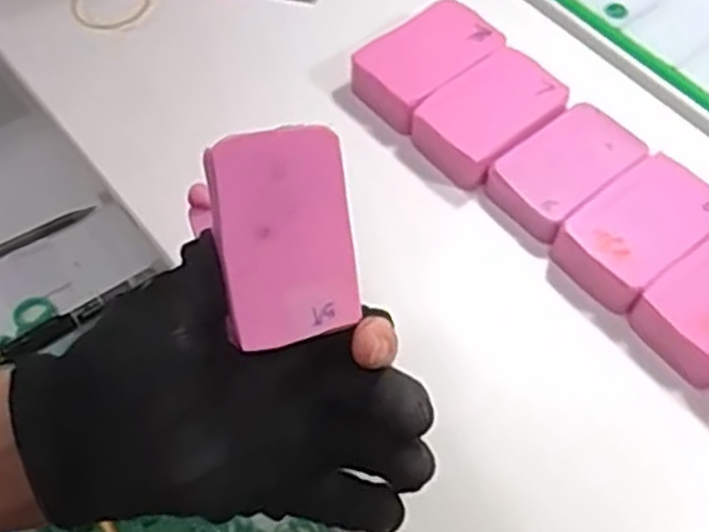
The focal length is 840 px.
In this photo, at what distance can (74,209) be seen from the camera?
1.739ft

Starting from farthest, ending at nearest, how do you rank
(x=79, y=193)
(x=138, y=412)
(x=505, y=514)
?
(x=79, y=193) → (x=505, y=514) → (x=138, y=412)

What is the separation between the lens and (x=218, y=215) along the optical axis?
27.2 centimetres

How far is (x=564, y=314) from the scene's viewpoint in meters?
0.375

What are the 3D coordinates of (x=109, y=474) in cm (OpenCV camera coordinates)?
(-8.2, 7.0, 28.0)

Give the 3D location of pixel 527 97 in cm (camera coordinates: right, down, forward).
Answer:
(8.4, -8.3, 41.0)

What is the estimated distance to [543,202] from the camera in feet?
1.254

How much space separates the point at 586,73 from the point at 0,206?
0.368 metres

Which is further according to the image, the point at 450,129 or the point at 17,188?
the point at 17,188

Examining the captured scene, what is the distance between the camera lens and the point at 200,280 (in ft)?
0.918

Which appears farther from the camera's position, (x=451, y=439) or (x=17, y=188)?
(x=17, y=188)

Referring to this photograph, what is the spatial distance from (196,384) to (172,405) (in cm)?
1.0

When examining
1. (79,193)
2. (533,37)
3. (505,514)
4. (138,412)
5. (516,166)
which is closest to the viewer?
(138,412)

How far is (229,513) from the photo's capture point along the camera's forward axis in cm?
29.8

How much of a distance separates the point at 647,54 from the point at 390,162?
0.156 m

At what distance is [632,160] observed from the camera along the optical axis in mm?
394

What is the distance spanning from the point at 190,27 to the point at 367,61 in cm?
11.4

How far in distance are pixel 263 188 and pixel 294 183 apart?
11 millimetres

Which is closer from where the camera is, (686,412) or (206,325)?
(206,325)

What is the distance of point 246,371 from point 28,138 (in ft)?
1.097

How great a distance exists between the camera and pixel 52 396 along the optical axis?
277 mm

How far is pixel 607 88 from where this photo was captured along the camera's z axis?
425 mm

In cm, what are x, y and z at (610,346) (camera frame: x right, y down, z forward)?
(11.2, 3.5, 36.9)
